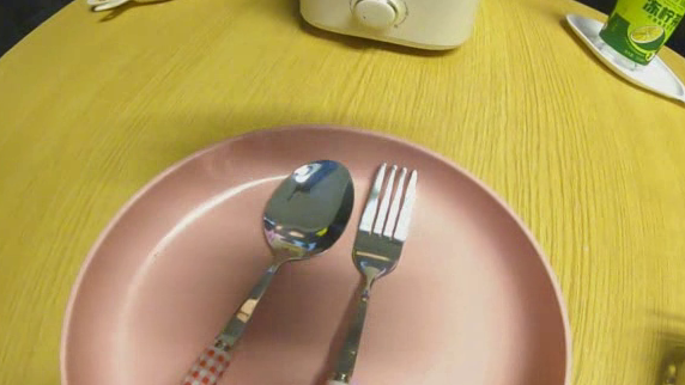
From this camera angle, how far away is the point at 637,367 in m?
0.141

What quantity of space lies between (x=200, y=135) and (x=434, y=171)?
130mm

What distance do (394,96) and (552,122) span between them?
0.357 feet

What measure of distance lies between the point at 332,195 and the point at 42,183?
18.2cm

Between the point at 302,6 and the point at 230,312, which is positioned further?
the point at 302,6

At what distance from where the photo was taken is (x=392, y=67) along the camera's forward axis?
0.260 meters

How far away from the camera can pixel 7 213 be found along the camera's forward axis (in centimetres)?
18.1

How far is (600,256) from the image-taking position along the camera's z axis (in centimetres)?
18.0

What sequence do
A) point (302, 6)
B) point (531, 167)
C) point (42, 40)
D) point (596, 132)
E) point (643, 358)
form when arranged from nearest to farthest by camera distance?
point (643, 358), point (531, 167), point (596, 132), point (302, 6), point (42, 40)

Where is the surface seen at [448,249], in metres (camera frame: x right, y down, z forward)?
(0.048, 0.028, 0.170)

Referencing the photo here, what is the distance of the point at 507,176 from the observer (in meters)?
0.207

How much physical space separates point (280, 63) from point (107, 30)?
0.721 feet

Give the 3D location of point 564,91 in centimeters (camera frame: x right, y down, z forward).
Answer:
(16.9, -10.1, 26.3)

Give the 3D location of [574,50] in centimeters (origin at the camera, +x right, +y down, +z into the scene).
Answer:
(22.0, -17.4, 31.0)

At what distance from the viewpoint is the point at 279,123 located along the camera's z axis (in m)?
0.222

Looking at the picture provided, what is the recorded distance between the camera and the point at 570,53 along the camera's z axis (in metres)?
0.305

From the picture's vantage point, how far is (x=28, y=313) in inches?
5.70

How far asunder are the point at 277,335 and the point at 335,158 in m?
0.095

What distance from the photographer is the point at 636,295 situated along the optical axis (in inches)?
6.55

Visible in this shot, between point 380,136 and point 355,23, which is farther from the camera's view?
point 355,23

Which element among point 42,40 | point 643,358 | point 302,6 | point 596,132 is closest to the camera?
point 643,358

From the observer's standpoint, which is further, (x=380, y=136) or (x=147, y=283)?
(x=380, y=136)

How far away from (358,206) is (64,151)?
0.636ft
